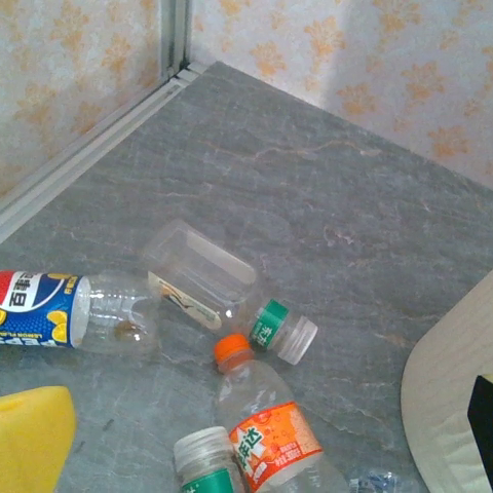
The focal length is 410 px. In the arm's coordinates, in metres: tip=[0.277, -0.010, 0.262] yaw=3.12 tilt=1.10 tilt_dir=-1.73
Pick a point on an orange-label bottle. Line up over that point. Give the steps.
Orange-label bottle: pixel (268, 426)
Where the gripper would land: below the image
Offset right in the image ≈ 0.048 m
Offset up in the image ≈ 0.039 m
Image right, in the arm's axes = (cos(yaw), sin(yaw)) = (cos(3.12), sin(3.12)) = (-1.000, 0.022)
Image up, in the arm's axes = (-sin(yaw), cos(yaw)) = (-0.022, -1.000)
Move = offset right · image right + offset up · image up = 0.048 · (-1.000, 0.022) + 0.039 · (-0.022, -1.000) = (-0.049, -0.038) m
Goal = tip + move = (0.277, -0.010) + (-0.049, -0.038) = (0.228, -0.048) m
Length of the move = √((-0.049)² + (-0.038)²) = 0.062 m
Lined up before moving (within 0.02 m)? 0.062 ≥ 0.02, so no
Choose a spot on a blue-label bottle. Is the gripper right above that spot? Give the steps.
Blue-label bottle: pixel (19, 308)
Where the gripper would land: below the image
Offset right in the image ≈ -0.137 m
Offset up in the image ≈ 0.108 m
Image right, in the arm's axes = (cos(yaw), sin(yaw)) = (cos(3.12), sin(3.12)) = (-1.000, 0.022)
Image up, in the arm's axes = (-sin(yaw), cos(yaw)) = (-0.022, -1.000)
Move = offset right · image right + offset up · image up = -0.137 · (-1.000, 0.022) + 0.108 · (-0.022, -1.000) = (0.135, -0.111) m
Goal = tip + move = (0.277, -0.010) + (0.135, -0.111) = (0.412, -0.121) m
Length of the move = √(0.135² + (-0.111)²) = 0.175 m
Lined up (within 0.02 m)? 0.175 ≥ 0.02, so no
